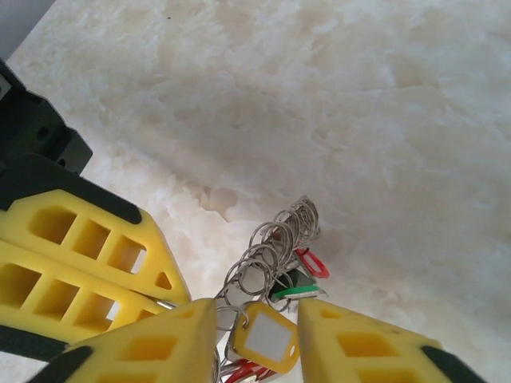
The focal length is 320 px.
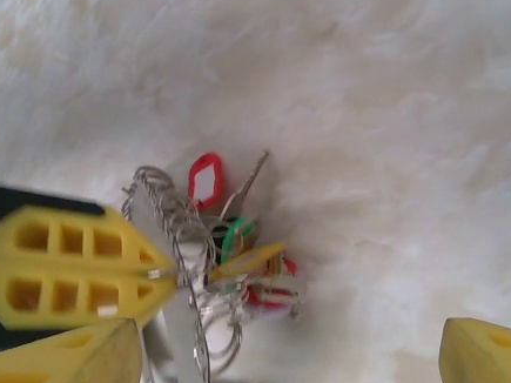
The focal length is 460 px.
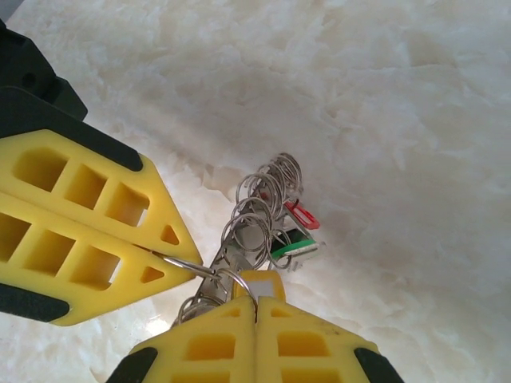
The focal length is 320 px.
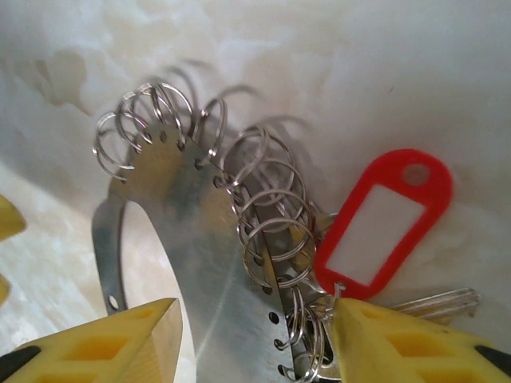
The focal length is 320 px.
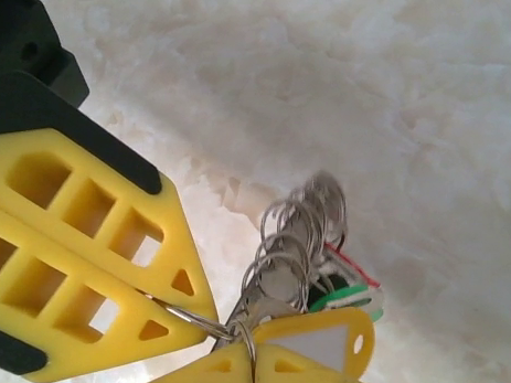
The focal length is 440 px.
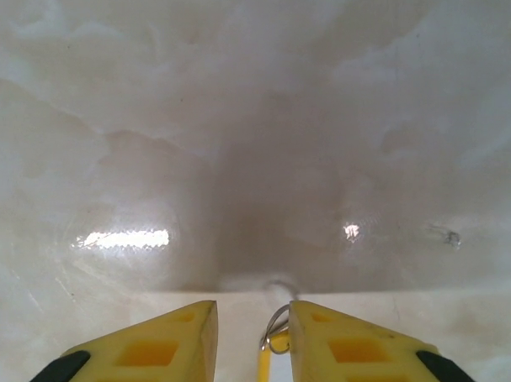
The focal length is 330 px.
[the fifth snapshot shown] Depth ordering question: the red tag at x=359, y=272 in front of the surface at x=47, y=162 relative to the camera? no
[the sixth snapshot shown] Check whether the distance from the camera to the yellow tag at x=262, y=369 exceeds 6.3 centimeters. yes
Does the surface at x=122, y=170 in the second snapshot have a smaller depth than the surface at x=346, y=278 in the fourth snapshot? no
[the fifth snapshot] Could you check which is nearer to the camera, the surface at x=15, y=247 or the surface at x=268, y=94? surface at x=15, y=247
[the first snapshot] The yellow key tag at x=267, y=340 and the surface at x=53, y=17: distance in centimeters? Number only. 64.3
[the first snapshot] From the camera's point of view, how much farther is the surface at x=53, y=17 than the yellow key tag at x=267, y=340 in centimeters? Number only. 40.4
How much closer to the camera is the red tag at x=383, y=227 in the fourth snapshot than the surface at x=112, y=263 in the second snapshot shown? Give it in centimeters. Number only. 7.7
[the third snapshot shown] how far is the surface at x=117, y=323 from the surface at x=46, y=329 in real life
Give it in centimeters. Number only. 8.1
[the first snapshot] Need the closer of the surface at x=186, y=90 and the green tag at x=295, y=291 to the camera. green tag at x=295, y=291
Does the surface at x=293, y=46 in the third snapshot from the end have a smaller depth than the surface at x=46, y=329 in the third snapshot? yes
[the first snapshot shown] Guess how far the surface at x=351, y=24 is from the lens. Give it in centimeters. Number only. 30.5
